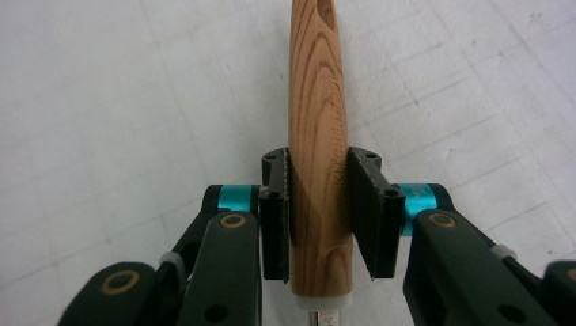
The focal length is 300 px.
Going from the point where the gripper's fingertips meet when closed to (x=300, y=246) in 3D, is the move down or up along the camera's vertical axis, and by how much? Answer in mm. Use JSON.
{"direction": "down", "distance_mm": 18}

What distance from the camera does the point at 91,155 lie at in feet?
0.44

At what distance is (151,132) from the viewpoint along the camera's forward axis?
0.437 feet

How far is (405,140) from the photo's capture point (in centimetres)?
12.4

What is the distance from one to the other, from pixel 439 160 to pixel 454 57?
4.9 cm

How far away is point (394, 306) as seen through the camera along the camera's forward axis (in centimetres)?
11.0

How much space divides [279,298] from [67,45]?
0.522 feet

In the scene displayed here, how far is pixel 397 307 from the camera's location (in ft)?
0.36

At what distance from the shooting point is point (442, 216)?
0.07 metres

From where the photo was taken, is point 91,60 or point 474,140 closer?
point 474,140

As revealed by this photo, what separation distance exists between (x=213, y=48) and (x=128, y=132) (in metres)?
0.06

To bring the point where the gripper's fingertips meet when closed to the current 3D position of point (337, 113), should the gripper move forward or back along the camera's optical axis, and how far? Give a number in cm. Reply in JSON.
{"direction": "back", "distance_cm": 1.7}

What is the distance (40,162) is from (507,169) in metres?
0.20

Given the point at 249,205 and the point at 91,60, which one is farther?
the point at 91,60

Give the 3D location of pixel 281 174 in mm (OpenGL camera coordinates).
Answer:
(-2, -3, -81)

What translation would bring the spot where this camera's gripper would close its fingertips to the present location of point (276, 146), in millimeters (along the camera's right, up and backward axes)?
(-14, 13, -15)

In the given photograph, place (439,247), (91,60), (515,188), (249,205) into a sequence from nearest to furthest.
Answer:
(439,247)
(249,205)
(515,188)
(91,60)

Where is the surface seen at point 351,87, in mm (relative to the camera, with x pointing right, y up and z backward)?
(28, 33, -131)

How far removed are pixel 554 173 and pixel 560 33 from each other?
0.06 m

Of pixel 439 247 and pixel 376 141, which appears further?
pixel 376 141

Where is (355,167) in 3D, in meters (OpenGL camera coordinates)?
(0.020, -0.002, -0.088)

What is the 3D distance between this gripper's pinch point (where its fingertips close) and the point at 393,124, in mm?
44

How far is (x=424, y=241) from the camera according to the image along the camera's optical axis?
2.47 inches

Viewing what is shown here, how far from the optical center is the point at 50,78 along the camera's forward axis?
5.68 inches

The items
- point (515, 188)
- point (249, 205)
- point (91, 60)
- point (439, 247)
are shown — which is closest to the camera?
point (439, 247)

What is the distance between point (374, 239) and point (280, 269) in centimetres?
2.5

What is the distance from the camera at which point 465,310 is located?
4.8cm
